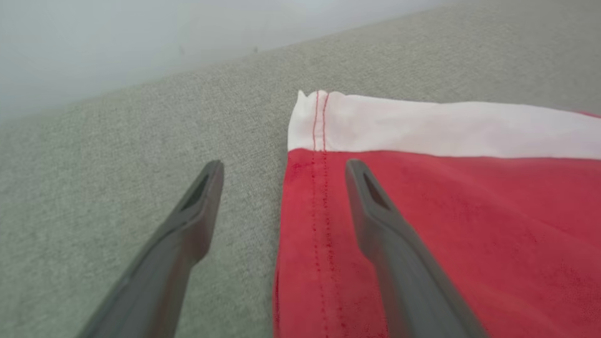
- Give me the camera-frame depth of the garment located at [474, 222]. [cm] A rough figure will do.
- Approximately 13cm.
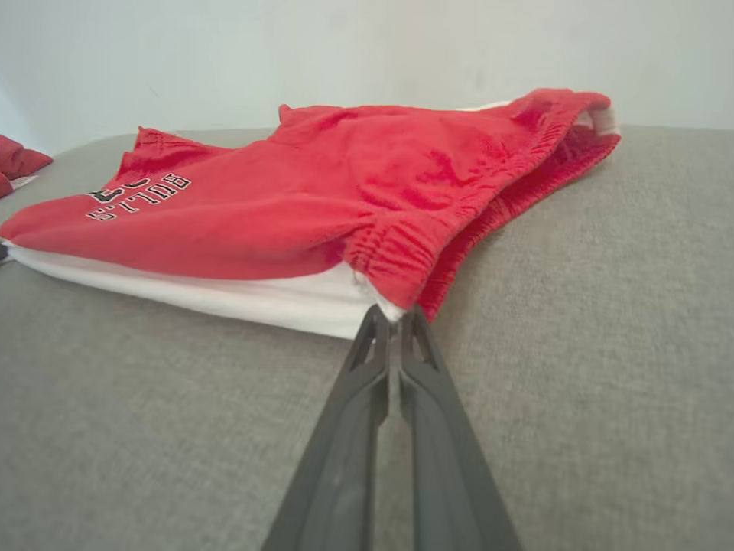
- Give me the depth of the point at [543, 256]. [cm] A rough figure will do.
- Approximately 16cm.
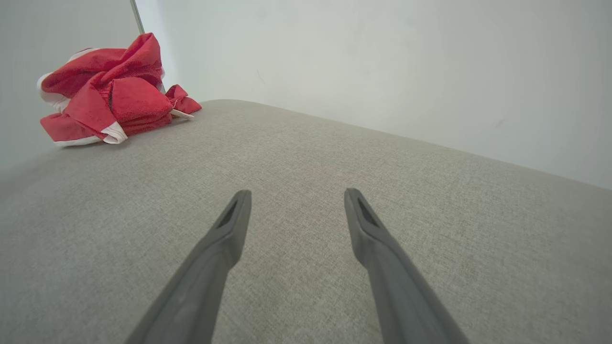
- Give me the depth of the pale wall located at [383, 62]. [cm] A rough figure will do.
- Approximately 48cm.
